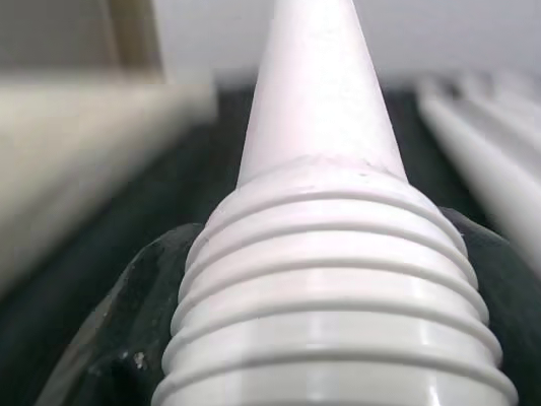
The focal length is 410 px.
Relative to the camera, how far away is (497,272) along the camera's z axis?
2.55 inches

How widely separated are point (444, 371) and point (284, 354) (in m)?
0.021

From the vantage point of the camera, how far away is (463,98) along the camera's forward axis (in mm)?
469

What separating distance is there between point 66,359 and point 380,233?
0.048 metres

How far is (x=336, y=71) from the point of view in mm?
94

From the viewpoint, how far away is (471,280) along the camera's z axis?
6.1 cm

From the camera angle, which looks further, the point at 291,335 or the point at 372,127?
the point at 372,127

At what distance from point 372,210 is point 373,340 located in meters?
0.017

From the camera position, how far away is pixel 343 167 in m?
0.063

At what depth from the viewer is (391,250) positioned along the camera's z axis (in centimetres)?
5.6

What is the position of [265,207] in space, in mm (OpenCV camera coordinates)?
(-1, 1, 60)

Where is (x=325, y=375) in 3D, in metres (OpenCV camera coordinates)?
(0.007, 0.022, 0.052)

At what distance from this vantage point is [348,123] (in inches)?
3.09

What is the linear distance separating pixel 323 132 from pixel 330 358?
4.0cm

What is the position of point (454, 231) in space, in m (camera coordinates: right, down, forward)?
(0.028, 0.004, 0.063)

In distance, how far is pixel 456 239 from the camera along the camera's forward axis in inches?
2.51

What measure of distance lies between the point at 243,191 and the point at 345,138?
0.076ft

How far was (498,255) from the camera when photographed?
2.64 inches

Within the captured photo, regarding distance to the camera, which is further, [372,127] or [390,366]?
[372,127]
